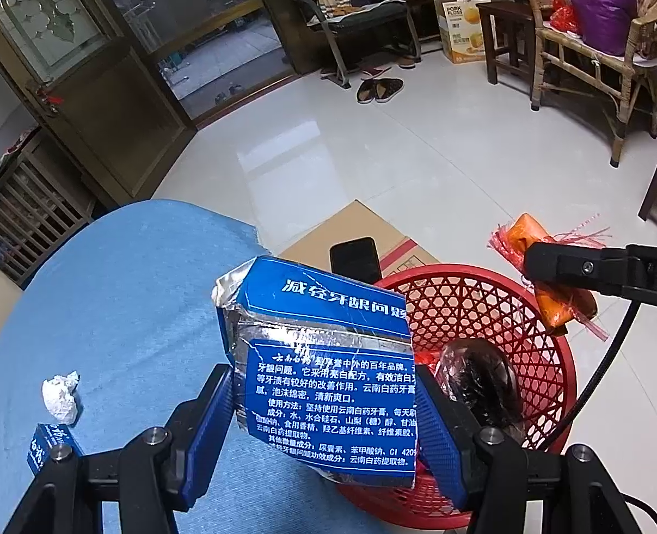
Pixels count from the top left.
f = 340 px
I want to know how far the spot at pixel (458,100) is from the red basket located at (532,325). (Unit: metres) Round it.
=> 1.7 m
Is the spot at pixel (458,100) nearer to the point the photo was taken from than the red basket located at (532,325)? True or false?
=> False
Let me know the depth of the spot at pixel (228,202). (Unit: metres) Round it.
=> 1.6 m
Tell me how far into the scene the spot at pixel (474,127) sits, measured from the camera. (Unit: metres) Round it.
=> 1.4 m
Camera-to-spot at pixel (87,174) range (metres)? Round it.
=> 1.5 m
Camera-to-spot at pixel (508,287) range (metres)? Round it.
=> 0.3 m
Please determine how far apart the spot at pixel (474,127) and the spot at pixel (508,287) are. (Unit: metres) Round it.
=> 1.4 m
